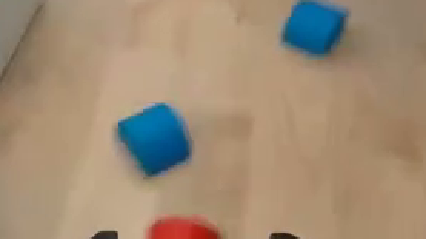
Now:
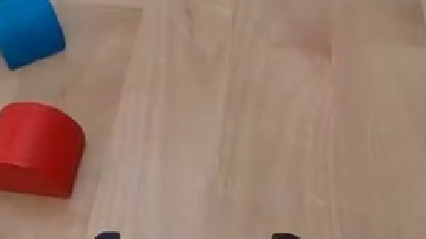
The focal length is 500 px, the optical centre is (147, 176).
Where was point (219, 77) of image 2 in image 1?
[326, 183]
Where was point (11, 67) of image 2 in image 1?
[148, 175]
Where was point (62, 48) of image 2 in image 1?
[187, 156]
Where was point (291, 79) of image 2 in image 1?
[388, 184]
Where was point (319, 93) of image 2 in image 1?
[414, 197]
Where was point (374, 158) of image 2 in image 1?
out of view
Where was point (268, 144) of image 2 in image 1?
out of view
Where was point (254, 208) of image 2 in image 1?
out of view
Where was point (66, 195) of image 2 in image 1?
out of view
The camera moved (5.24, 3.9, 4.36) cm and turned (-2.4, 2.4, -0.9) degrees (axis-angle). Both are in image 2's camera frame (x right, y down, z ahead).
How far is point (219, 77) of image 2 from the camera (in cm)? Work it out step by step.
Same point in image 1: (326, 183)
Lens distortion: small
Corrected for the turn = (326, 183) rotated by (2.4, -2.4, 0.9) degrees = (303, 165)
Parallax in y = 165 - 77 = 88 px
Pixels from centre = 165 - 176 = -11 px
Depth = (focal length * move down - pixels from centre * move ahead) / parallax = (500 * 3.9 - (-11) * 4.36) / 88 = (1950 - (-47.96)) / 88 = 1997.96 / 88 = 22.7 cm
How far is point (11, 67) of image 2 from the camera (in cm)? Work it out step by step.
Same point in image 1: (148, 175)
Lens distortion: small
Corrected for the turn = (148, 175) rotated by (2.4, -2.4, 0.9) degrees = (127, 154)
Parallax in x = 127 - 11 = 116 px
Pixels from centre = 127 - 147 = -20 px
Depth = (focal length * move right - pixels from centre * move ahead) / parallax = (500 * 5.24 - (-20) * 4.36) / 116 = (2620 - (-87.2)) / 116 = 2707.2 / 116 = 23.3 cm
